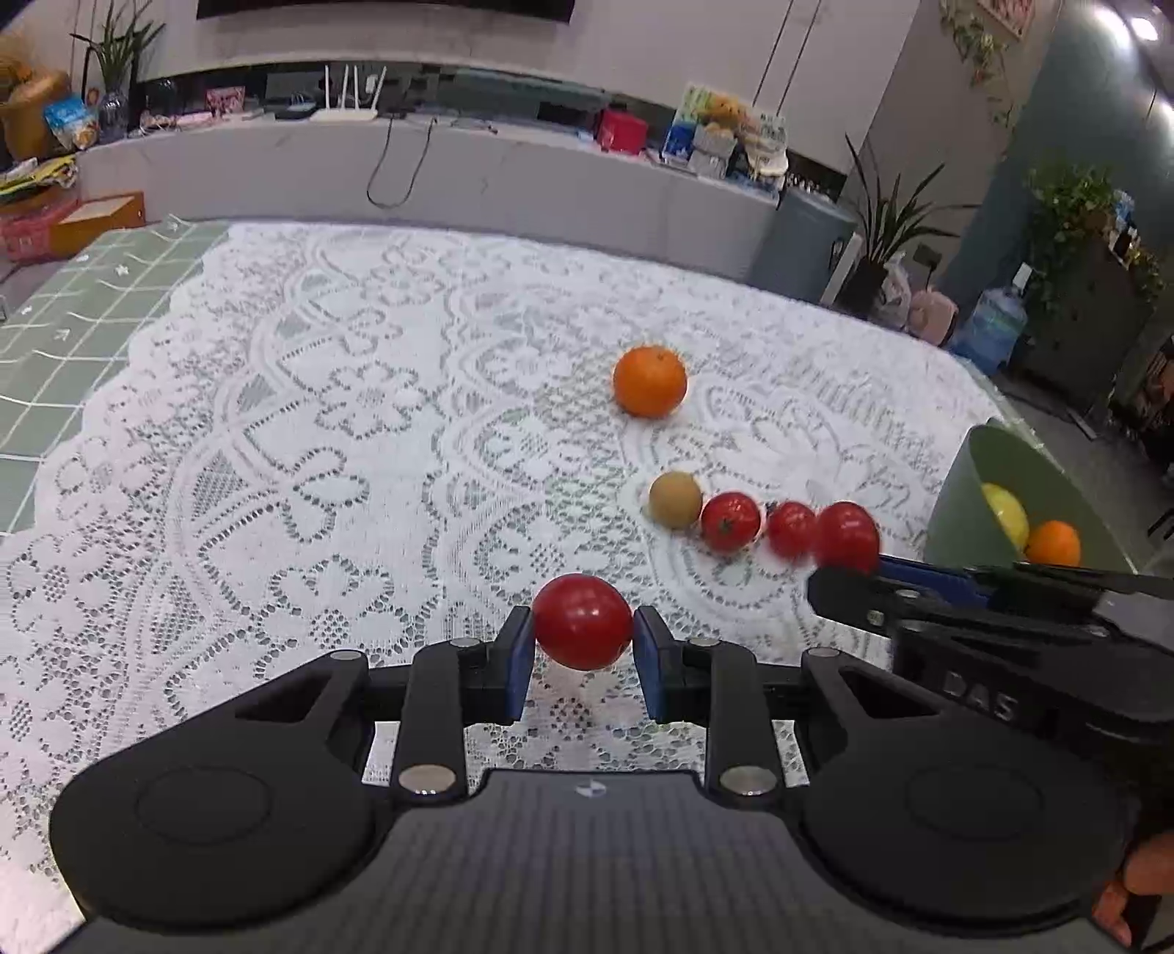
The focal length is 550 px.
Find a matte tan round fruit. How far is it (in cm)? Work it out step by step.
Location: (676, 500)
Edge pixels: (672, 531), (678, 471)
Span in pixels = √((678 - 672)² + (531 - 471)²) = 60 px
True span ≈ 2.9 cm
Depth = focal length × true span / span in pixels = 550 × 2.9 / 60 = 26.6 cm
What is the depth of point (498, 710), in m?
0.100
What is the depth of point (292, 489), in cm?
22.5
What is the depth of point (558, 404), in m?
0.318
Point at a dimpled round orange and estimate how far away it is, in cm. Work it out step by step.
Location: (650, 382)
Edge pixels: (612, 382), (687, 382)
Span in pixels = 687 - 612 = 75 px
True span ≈ 4.5 cm
Depth = focal length × true span / span in pixels = 550 × 4.5 / 75 = 33.0 cm
